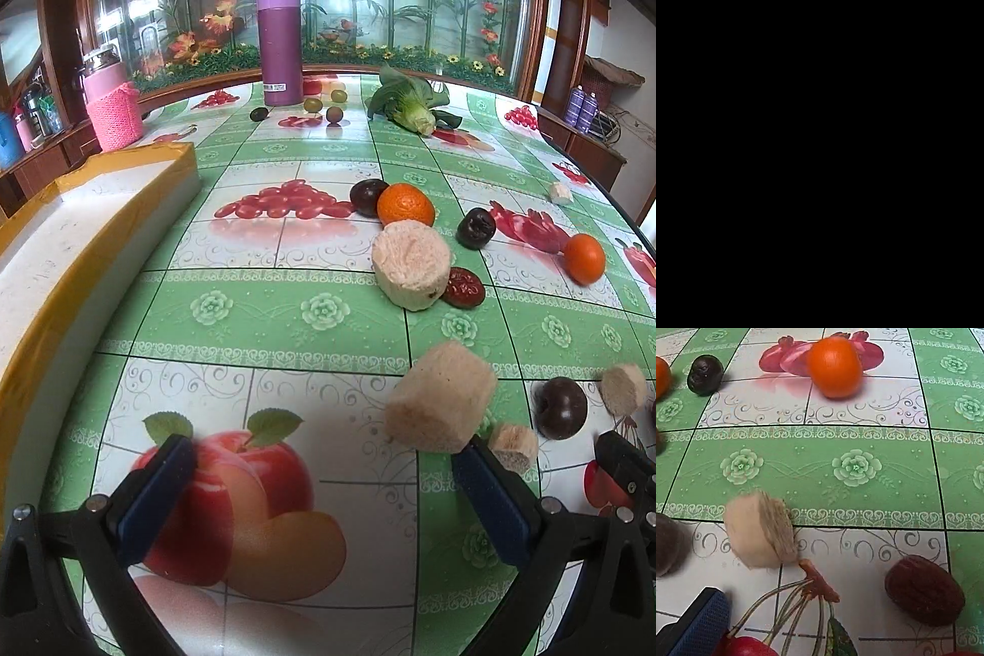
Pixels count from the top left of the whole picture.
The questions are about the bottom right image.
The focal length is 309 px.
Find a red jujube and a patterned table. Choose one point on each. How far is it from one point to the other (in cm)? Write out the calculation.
Red jujube: pixel (925, 591), depth ≈ 9.6 cm
Patterned table: pixel (960, 448), depth ≈ 15.1 cm
Difference across the image ≈ 6.5 cm
Depth difference = 15.1 - 9.6 = 5.5 cm
Total distance = √(difference across the image² + depth difference²) = √(6.5² + 5.5²) = 8.5 cm
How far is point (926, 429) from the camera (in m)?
0.158
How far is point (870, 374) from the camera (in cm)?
18.4
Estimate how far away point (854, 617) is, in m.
0.107
